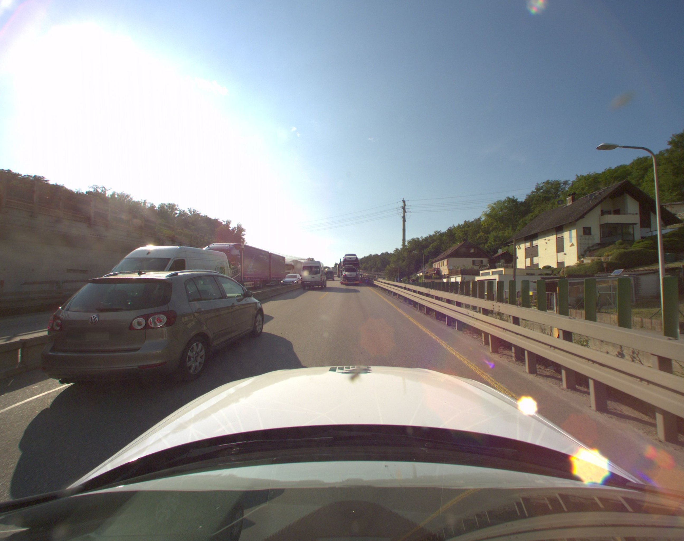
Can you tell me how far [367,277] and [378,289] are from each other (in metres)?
14.6

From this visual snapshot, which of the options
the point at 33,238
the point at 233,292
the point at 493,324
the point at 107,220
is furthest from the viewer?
the point at 107,220

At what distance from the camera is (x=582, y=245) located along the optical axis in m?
31.2

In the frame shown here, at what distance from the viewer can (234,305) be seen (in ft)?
16.2

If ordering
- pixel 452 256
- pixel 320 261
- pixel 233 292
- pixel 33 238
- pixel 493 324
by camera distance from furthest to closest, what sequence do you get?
1. pixel 452 256
2. pixel 320 261
3. pixel 33 238
4. pixel 233 292
5. pixel 493 324

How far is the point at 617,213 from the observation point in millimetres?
32829

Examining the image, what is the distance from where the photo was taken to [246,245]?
22.2m

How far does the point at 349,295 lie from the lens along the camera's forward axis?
668 inches

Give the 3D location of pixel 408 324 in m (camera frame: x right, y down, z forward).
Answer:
(1.78, 1.58, 7.44)

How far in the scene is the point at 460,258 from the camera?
5759 cm

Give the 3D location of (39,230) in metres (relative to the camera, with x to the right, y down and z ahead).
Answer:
(-15.29, -1.90, 12.73)

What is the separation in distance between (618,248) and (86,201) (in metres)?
46.5

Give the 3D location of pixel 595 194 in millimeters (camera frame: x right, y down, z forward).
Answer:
(31068, -9220, 31958)

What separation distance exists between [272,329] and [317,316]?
2.22 m

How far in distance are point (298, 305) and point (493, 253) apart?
68363 mm

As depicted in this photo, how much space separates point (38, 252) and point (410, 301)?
19591mm

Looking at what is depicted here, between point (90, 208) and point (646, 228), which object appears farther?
point (646, 228)

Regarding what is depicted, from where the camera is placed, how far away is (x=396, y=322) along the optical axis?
7571 millimetres

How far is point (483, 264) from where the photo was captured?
5097cm

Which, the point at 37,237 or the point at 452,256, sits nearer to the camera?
the point at 37,237

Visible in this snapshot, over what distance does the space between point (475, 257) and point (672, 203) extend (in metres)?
30.2

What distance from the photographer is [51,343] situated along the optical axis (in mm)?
2368

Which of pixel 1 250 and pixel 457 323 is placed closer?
pixel 457 323
